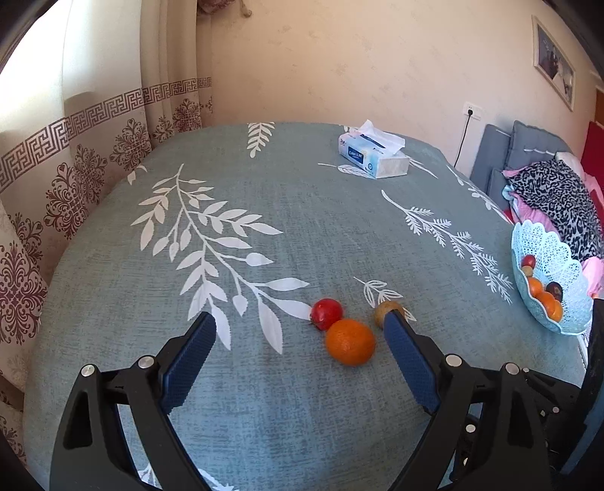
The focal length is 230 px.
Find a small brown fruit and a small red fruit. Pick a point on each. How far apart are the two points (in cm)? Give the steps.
Small brown fruit: at (387, 304), depth ≈ 19.1 cm
Small red fruit: at (328, 311), depth ≈ 18.6 cm
Gap across the image ≈ 5.4 cm
Depth gap = 19.1 - 18.6 = 0.5 cm
Straight-line distance = √(gap across the image² + depth gap²) = √(5.4² + 0.5²) = 5.4 cm
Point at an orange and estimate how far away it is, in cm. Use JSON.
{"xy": [349, 340], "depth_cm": 15.6}
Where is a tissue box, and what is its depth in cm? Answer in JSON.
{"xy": [357, 147], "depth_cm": 40.7}
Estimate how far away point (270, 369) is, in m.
0.164
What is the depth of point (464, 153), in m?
1.204
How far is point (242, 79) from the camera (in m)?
0.873
